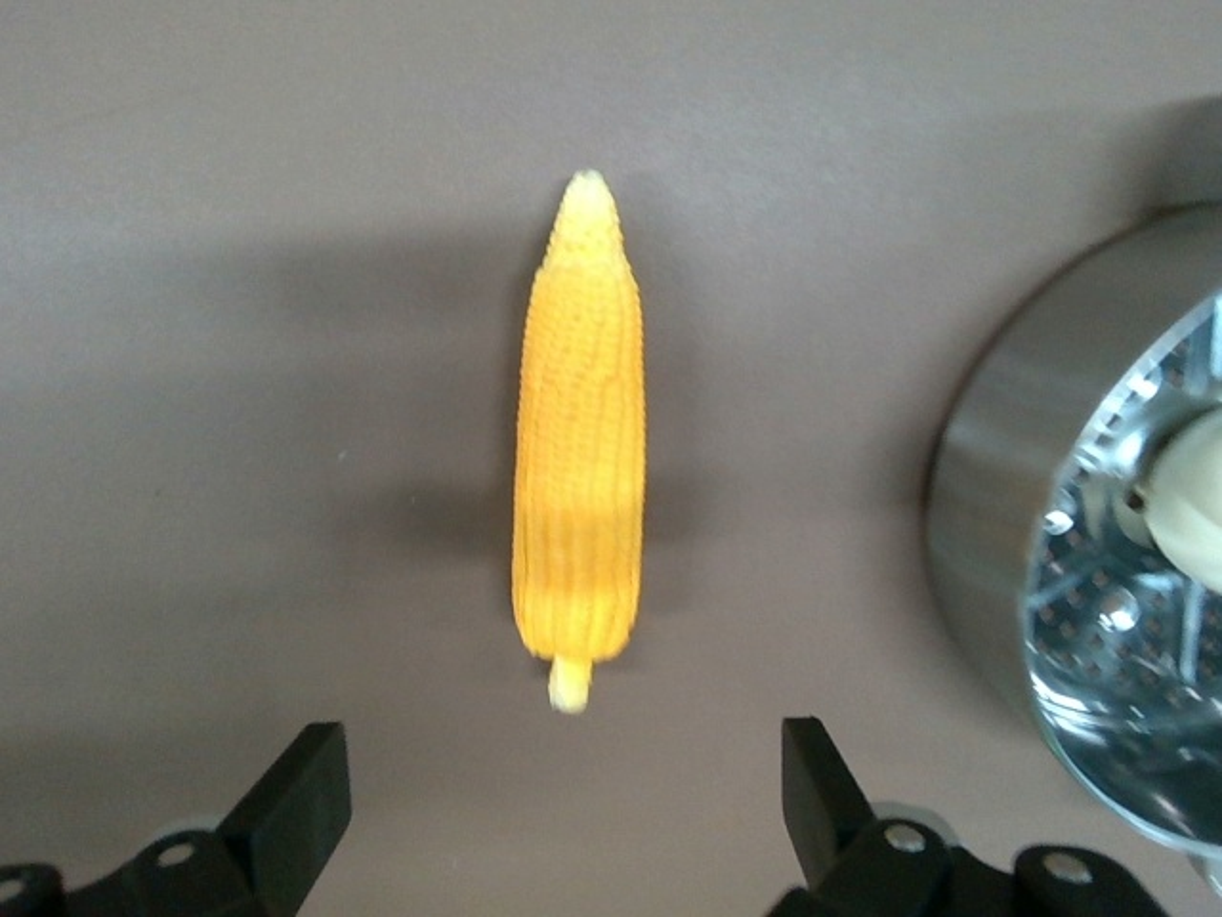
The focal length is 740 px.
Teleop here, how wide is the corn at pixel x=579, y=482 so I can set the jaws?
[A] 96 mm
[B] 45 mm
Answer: B
